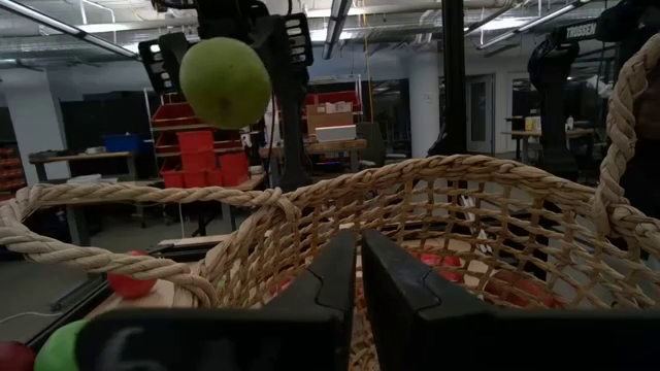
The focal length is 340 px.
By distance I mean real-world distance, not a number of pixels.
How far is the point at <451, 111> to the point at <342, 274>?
689 millimetres
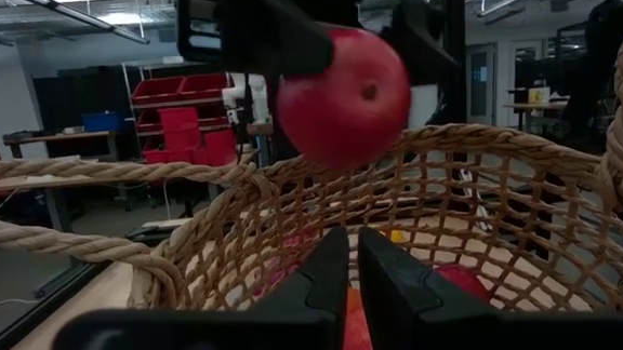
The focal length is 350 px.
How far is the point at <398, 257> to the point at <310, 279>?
23 millimetres
